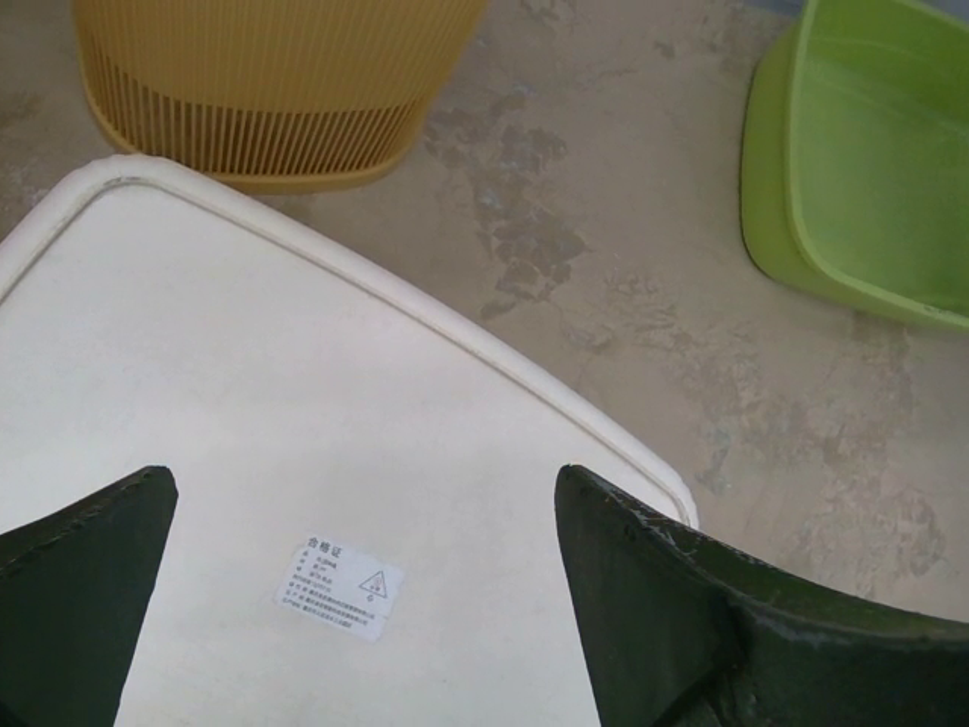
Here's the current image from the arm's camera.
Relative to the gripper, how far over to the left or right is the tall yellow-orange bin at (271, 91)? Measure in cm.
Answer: left by 6.1
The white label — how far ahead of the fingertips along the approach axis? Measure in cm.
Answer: 2.9
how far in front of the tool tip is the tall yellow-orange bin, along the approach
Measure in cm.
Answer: 26.3
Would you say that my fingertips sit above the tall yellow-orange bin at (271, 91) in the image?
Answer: no
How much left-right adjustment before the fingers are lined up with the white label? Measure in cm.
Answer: left by 1.7
